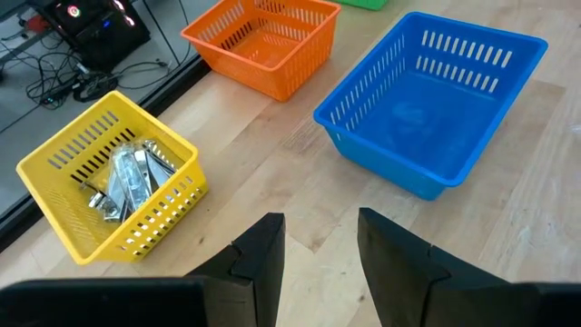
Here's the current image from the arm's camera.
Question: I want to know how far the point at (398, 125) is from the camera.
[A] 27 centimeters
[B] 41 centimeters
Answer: [A] 27 centimeters

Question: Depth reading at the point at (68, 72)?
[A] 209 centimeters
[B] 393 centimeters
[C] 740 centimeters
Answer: [A] 209 centimeters

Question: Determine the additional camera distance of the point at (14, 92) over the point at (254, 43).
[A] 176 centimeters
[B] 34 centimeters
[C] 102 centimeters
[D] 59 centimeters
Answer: [A] 176 centimeters

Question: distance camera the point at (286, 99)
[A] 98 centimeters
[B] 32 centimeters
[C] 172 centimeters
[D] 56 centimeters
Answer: [B] 32 centimeters

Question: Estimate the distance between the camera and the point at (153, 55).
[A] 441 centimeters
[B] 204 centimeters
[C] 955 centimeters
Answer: [B] 204 centimeters

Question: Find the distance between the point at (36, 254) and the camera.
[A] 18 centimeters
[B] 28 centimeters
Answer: [B] 28 centimeters

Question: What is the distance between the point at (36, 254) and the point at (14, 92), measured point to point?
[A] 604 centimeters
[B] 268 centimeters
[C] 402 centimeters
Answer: [B] 268 centimeters

